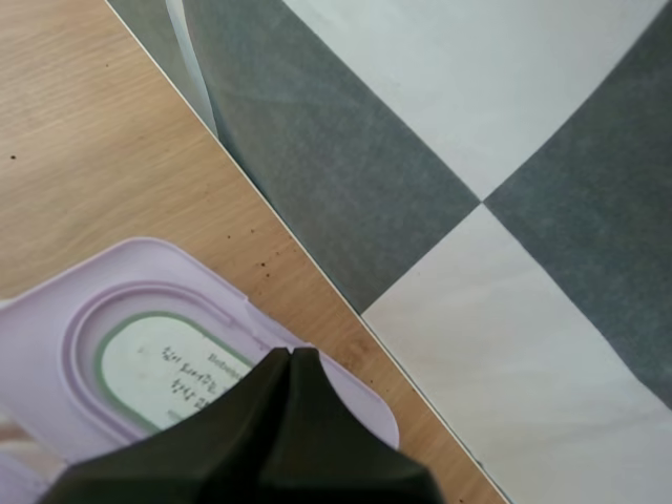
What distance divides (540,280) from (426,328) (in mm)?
54

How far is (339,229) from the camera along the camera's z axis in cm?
17.9

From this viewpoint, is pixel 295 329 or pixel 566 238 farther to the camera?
pixel 295 329

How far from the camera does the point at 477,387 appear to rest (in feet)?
0.52

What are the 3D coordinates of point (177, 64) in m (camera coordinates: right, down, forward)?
(-0.081, -0.096, 0.202)

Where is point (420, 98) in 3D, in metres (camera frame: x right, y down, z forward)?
(0.025, -0.049, 0.125)

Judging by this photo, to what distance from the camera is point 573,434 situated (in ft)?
0.45

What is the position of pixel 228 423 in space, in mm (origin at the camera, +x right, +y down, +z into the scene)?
(-19, 28, 69)

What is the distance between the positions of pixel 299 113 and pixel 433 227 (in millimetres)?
73

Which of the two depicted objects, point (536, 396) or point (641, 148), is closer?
point (641, 148)

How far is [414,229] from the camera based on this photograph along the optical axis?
0.15 meters

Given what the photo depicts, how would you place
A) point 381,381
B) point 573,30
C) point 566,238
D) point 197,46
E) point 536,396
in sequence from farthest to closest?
1. point 197,46
2. point 381,381
3. point 536,396
4. point 566,238
5. point 573,30

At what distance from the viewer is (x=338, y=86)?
0.15m

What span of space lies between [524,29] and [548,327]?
8.5cm

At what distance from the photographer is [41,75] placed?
185 mm

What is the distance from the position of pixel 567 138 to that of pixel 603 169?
0.01 meters

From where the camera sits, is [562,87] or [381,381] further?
[381,381]

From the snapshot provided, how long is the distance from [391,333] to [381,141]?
0.09m

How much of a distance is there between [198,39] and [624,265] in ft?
0.67

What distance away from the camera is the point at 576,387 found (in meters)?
0.13

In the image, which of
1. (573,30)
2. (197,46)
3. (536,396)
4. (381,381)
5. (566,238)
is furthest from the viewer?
(197,46)

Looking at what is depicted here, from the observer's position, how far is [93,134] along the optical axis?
0.18m

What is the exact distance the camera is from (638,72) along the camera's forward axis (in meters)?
0.08
